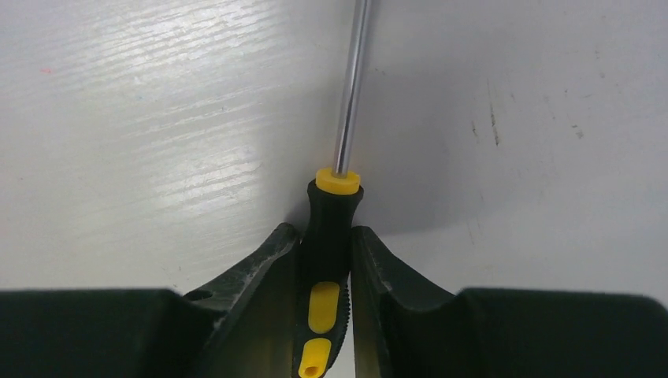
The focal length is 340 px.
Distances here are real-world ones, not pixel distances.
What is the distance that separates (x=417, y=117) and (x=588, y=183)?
0.086 meters

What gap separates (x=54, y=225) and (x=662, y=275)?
0.293 meters

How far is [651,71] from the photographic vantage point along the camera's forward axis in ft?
0.419

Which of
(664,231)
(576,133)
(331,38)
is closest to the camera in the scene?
(331,38)

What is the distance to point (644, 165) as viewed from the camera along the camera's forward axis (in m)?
0.145

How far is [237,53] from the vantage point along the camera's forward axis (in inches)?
4.60

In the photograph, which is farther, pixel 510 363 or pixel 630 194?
pixel 630 194

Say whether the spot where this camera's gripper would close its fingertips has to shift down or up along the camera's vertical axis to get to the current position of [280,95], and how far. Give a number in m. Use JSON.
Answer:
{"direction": "up", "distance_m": 0.052}

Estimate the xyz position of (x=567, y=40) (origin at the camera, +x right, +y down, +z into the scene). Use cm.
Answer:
(8.5, -5.3, 12.1)

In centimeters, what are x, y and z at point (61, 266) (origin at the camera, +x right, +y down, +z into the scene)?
(-12.3, 3.6, 15.2)

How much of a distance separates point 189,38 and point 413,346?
0.115m

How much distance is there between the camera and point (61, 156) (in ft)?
0.425

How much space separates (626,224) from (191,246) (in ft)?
0.667

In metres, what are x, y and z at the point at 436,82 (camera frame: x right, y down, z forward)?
(0.039, -0.039, 0.125)

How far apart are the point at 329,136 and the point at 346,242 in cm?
4.1

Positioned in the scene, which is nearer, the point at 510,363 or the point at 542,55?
the point at 510,363

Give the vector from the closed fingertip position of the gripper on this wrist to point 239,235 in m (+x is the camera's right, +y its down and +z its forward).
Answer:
(-0.038, 0.003, 0.001)

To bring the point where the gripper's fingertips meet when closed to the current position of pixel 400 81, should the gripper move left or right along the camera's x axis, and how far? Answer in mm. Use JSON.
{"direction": "right", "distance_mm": 28}

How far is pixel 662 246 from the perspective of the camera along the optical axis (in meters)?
0.167

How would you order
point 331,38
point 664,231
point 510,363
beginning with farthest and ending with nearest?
point 664,231, point 331,38, point 510,363

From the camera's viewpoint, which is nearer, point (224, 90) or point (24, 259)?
point (224, 90)

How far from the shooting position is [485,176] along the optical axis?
0.472 feet

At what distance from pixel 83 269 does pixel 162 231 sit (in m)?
0.045

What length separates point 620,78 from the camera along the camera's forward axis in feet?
0.420

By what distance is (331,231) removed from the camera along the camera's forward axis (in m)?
0.127

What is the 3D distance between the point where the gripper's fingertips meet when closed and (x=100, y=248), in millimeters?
100

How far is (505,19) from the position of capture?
0.383 ft
